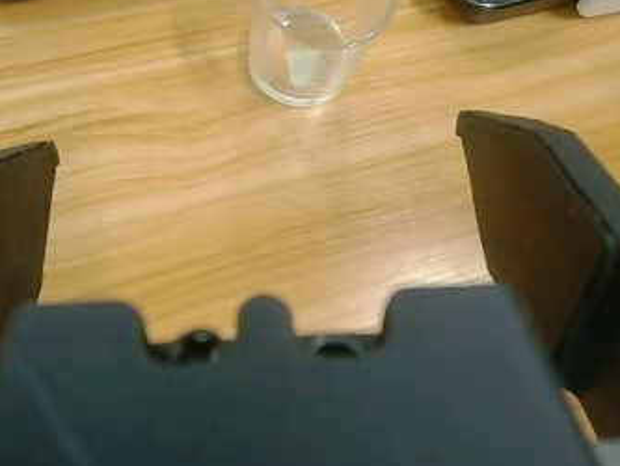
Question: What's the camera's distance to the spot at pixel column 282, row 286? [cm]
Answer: Approximately 31.9 centimetres

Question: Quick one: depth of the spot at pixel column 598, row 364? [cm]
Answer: Approximately 9.2 centimetres

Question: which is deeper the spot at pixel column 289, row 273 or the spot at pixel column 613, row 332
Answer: The spot at pixel column 289, row 273

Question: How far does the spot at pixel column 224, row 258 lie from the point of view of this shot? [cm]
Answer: Approximately 31.5 centimetres

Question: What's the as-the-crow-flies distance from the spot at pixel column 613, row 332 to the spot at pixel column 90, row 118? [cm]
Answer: Approximately 29.5 centimetres

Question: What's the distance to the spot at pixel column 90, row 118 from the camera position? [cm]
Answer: Approximately 31.2 centimetres

